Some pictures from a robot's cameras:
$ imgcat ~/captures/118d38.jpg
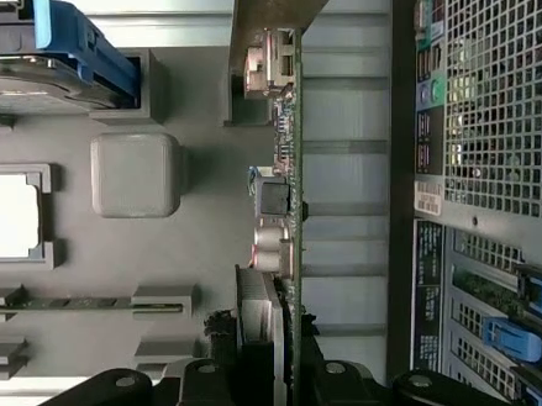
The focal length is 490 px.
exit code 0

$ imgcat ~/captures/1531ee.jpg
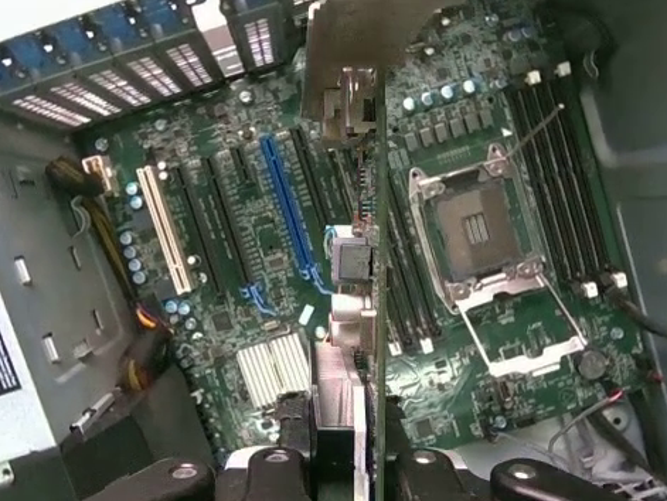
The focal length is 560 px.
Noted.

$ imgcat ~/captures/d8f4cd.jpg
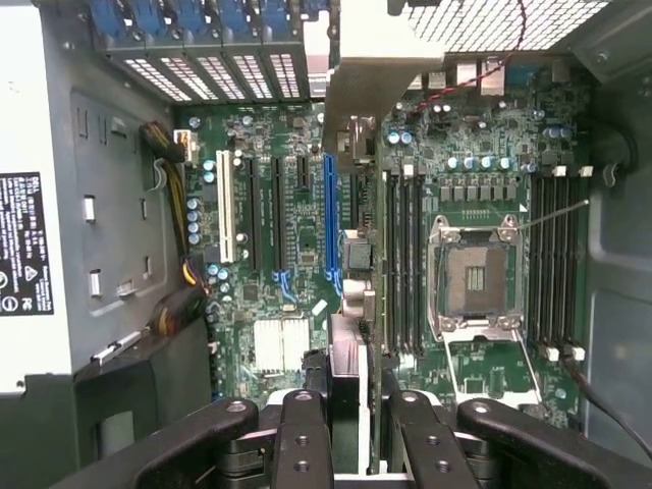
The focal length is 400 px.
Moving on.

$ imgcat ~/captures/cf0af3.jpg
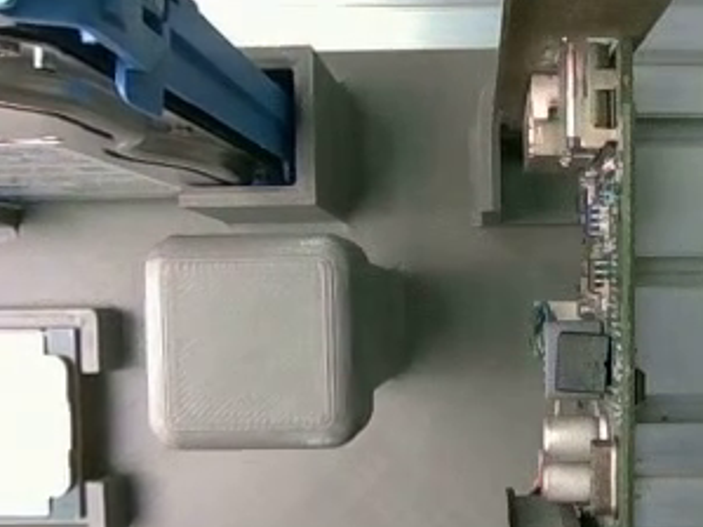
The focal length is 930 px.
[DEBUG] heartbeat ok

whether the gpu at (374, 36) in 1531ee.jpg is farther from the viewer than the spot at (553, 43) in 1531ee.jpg No.
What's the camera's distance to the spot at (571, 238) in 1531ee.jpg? 384 mm.
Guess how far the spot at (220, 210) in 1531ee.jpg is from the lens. 363 mm.
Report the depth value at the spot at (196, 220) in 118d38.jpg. 305 mm.
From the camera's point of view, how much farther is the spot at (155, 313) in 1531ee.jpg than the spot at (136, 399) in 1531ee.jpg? 67 mm.
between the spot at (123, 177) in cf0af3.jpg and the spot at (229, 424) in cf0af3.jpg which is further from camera The spot at (123, 177) in cf0af3.jpg.
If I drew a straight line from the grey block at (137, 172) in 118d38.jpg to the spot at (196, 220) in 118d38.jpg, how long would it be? 146 mm.
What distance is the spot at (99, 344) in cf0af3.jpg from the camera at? 267 mm.
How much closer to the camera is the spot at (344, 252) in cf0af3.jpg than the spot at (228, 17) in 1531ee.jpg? 133 mm.
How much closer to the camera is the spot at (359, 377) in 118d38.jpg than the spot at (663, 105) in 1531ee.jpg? 195 mm.
